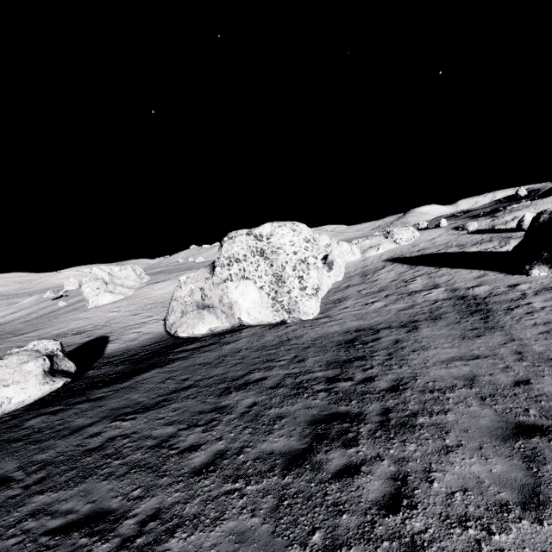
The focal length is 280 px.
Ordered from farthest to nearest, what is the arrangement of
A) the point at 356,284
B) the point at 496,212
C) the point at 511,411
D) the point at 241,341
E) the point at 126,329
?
the point at 496,212, the point at 126,329, the point at 356,284, the point at 241,341, the point at 511,411

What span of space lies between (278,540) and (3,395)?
1506 cm

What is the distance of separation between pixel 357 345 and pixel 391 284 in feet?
44.1

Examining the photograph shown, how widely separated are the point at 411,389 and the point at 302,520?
517 centimetres

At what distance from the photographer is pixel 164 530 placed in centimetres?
500

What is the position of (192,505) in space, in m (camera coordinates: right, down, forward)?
(-1.64, 4.52, 5.43)

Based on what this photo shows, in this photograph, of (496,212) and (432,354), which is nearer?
(432,354)

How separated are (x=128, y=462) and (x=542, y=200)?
6007cm

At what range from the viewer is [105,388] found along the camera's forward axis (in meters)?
13.9

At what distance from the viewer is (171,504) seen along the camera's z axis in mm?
5547

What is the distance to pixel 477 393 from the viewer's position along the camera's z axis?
7.55 m

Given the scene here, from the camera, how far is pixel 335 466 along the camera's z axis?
582 centimetres

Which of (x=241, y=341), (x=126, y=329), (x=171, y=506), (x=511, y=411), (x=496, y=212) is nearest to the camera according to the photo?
(x=171, y=506)

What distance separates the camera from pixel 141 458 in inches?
287

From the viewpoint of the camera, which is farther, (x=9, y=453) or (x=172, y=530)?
(x=9, y=453)

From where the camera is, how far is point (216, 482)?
19.5ft

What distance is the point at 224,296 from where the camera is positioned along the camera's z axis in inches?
766

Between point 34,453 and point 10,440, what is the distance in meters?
2.41

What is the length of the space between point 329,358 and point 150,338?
2385cm

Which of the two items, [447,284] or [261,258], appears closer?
[261,258]

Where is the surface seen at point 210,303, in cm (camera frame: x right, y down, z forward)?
(-489, 204, 2073)

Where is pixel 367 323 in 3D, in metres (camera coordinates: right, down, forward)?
(5.28, 2.75, 15.88)

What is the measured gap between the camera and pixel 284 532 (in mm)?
4559
